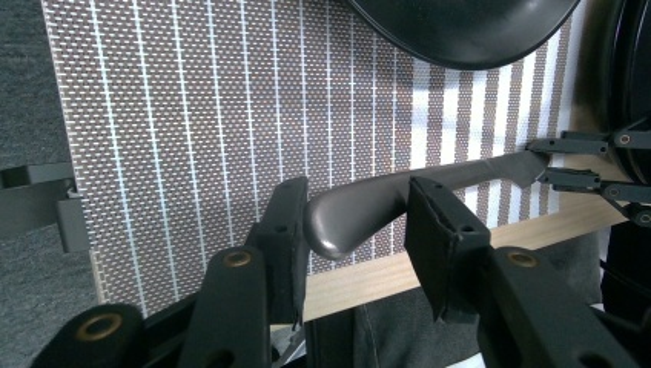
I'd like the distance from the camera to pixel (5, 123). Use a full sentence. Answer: Pixel (5, 123) sits 63.9 cm from the camera.
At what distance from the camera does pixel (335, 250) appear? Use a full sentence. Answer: Pixel (335, 250) lies at roughly 9.0 cm from the camera.
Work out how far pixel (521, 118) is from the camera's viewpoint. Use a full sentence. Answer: Looking through the camera, pixel (521, 118) is about 22.6 cm away.
